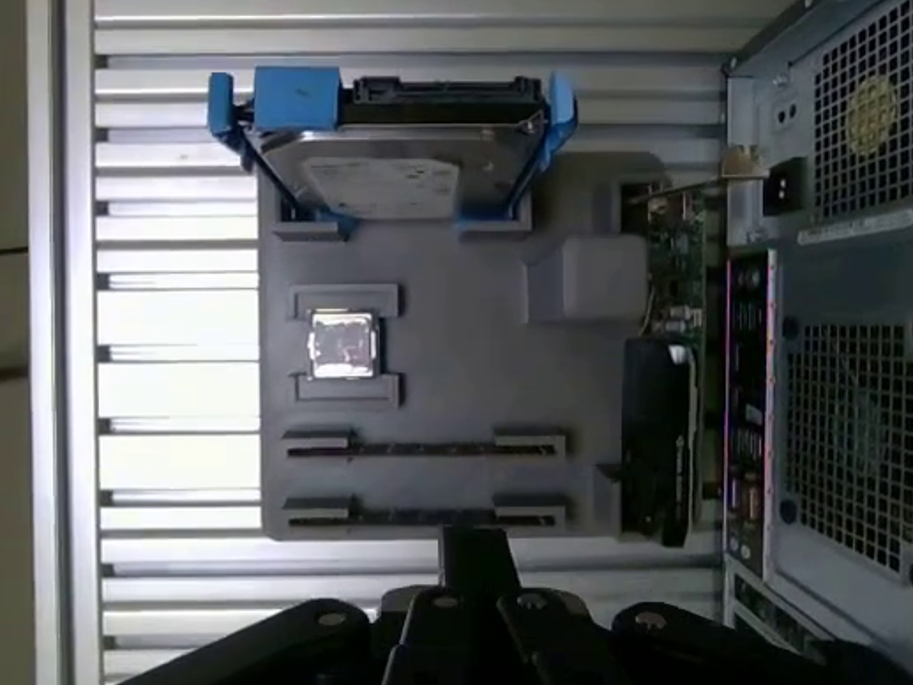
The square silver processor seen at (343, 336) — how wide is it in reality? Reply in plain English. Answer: Looks like 1.4 inches.
